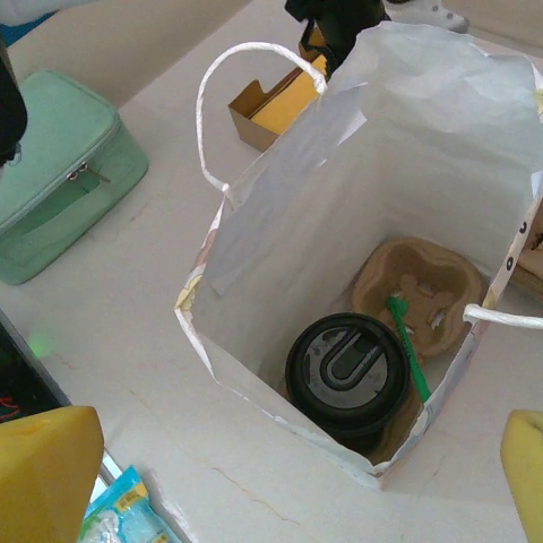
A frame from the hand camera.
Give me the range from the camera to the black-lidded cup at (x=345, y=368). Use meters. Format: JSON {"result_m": 0.310}
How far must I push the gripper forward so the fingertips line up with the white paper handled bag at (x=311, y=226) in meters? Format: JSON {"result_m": 0.226}
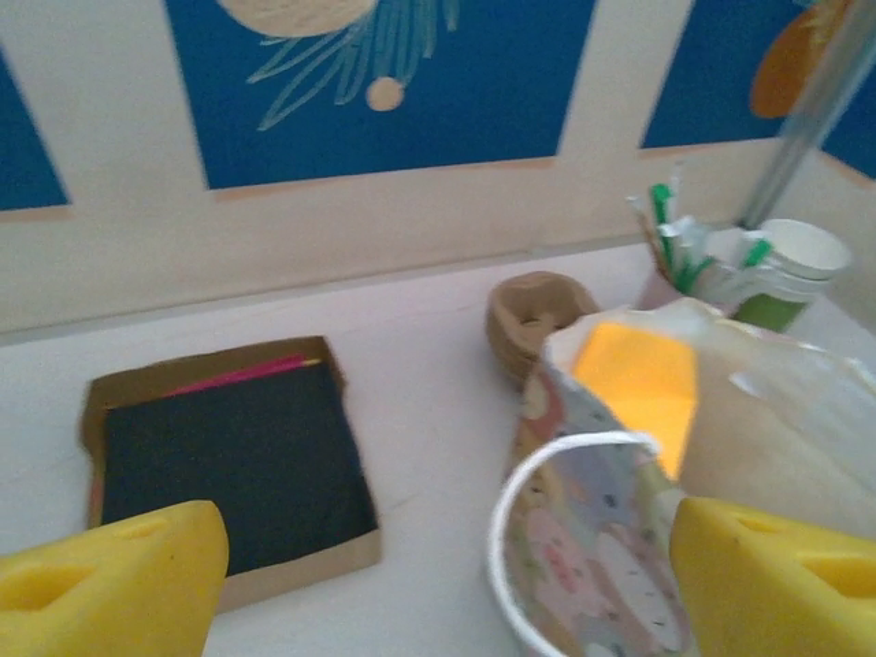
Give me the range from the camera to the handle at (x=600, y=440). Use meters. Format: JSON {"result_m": 0.203}
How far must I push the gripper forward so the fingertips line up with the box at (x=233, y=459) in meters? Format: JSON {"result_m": 0.297}
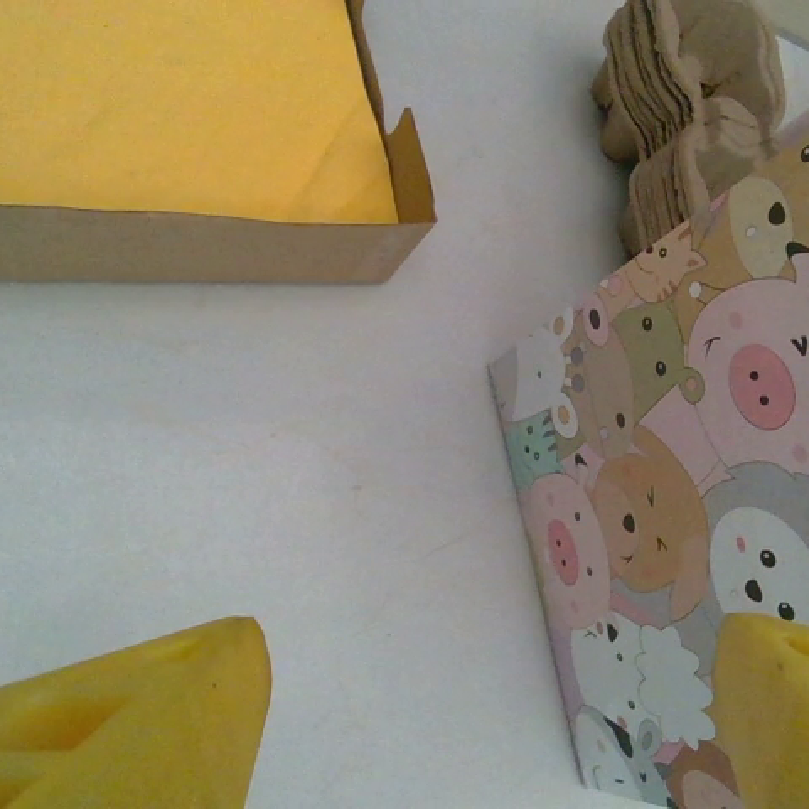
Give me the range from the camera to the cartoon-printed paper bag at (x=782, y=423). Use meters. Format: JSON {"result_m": 0.198}
